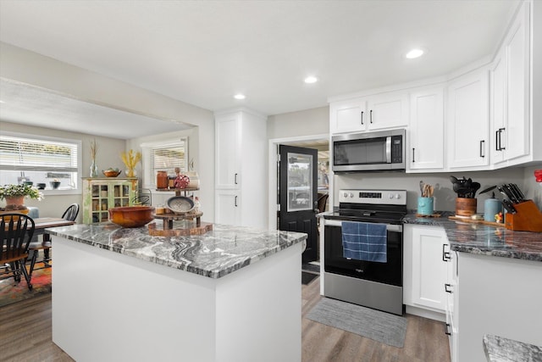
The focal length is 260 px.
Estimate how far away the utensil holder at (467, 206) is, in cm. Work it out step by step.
Opposite edges: (455, 206), (476, 206)
Real size ≈ 19.8 cm
Size in the image = 476 − 455 = 21 px
Depth = focal length × real size ÷ size in the image = 260 × 19.8 ÷ 21 = 245.1 cm
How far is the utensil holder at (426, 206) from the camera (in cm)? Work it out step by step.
Opposite edges: (425, 196), (425, 215)
Real size ≈ 19.4 cm
Size in the image = 215 − 196 = 19 px
Depth = focal length × real size ÷ size in the image = 260 × 19.4 ÷ 19 = 265.5 cm
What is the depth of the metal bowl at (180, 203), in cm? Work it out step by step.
Opposite edges: (166, 204), (194, 204)
Real size ≈ 19.7 cm
Size in the image = 194 − 166 = 28 px
Depth = focal length × real size ÷ size in the image = 260 × 19.7 ÷ 28 = 182.9 cm
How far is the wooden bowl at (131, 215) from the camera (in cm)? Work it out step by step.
Opposite edges: (109, 218), (153, 214)
Real size ≈ 31.9 cm
Size in the image = √((153 − 109)² + (218 − 214)²) = 44 px
Depth = focal length × real size ÷ size in the image = 260 × 31.9 ÷ 44 = 188.5 cm
